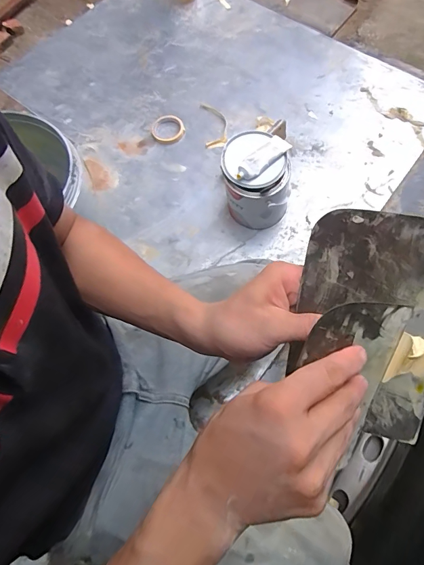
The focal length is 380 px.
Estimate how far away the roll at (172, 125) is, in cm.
111.7
